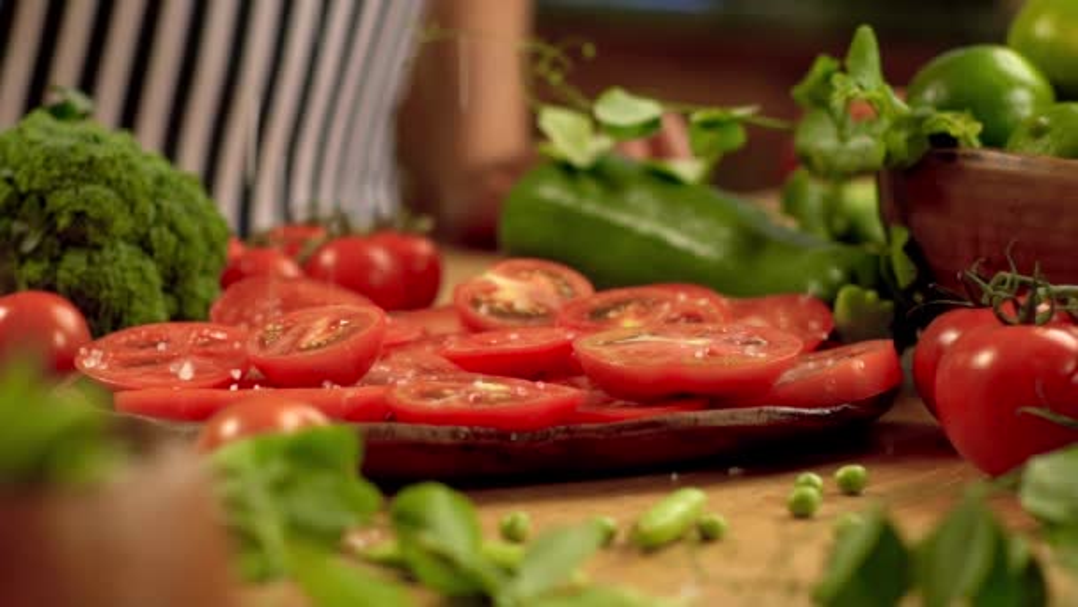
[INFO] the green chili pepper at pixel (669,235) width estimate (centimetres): 4
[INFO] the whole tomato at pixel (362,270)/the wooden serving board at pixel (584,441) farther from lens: whole tomato
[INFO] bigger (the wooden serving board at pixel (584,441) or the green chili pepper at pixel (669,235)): wooden serving board
